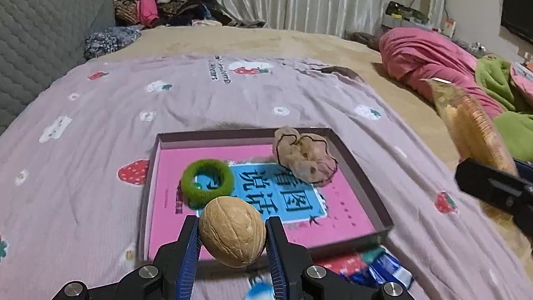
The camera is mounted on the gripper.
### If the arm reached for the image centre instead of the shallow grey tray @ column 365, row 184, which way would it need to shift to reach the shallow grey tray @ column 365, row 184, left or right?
Right

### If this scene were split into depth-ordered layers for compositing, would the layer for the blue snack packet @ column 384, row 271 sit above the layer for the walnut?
No

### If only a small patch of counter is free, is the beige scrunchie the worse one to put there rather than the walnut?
Yes

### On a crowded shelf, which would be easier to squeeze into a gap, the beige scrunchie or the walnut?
The walnut

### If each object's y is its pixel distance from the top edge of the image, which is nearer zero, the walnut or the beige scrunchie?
The beige scrunchie

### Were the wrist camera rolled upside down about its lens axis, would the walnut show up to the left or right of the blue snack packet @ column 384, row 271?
Right

